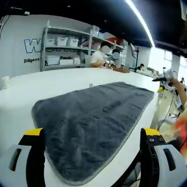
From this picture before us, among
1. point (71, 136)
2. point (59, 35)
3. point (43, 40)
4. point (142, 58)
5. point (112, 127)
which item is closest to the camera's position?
point (71, 136)

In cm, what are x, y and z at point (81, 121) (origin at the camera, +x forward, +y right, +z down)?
(23.2, -3.6, 8.1)

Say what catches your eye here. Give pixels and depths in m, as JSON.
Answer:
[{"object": "towel", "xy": [94, 117], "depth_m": 0.255}]

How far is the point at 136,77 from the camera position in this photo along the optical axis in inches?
45.45

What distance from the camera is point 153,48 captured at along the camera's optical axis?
4160 millimetres

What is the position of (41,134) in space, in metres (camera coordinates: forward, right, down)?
(0.086, -0.070, 0.056)

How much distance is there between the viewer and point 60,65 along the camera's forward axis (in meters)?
2.170

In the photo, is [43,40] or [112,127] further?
[43,40]

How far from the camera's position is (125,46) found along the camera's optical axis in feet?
13.984

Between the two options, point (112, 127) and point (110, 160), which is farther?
point (112, 127)

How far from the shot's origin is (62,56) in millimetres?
2587

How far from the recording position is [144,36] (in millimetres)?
3283

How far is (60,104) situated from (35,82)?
412mm

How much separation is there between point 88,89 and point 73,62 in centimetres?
248.8

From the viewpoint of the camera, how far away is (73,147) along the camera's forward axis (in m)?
0.146

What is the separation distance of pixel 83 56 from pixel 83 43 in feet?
1.959

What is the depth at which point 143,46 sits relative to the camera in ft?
15.349

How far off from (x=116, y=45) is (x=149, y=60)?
10.633 ft
